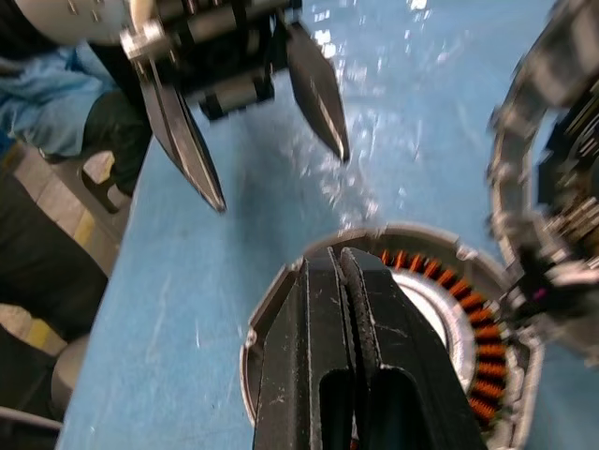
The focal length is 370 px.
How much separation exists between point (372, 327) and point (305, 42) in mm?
131

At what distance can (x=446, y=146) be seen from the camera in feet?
0.697

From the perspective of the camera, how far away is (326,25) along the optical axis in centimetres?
37.0

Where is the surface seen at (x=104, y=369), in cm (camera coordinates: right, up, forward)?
(-9.3, -6.9, 18.0)

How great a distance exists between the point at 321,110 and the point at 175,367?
0.129 m

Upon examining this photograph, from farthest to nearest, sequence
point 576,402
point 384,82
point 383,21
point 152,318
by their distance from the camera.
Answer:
point 383,21 → point 384,82 → point 152,318 → point 576,402

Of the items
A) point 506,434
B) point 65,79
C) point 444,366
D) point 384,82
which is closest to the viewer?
point 444,366

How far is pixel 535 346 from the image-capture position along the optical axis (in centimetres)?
10.5

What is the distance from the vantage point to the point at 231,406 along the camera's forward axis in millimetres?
149

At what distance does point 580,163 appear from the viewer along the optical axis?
9.5cm

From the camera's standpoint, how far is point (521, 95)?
0.105 m

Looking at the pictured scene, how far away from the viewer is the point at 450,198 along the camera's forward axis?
7.35 inches

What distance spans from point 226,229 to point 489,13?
27.3 centimetres

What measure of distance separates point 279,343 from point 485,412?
0.075 m

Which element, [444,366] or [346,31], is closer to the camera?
[444,366]

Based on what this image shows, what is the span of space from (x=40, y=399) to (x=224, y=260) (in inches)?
8.49

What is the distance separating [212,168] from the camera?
134mm

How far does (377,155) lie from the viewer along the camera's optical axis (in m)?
0.227

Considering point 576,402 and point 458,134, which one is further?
point 458,134

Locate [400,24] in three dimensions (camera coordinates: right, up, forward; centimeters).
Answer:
(9.4, 17.9, 32.4)

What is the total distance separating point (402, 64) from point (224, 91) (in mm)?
173

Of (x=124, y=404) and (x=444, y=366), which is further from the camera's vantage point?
(x=124, y=404)

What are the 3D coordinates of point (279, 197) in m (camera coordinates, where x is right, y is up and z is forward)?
(-0.009, 0.018, 0.224)
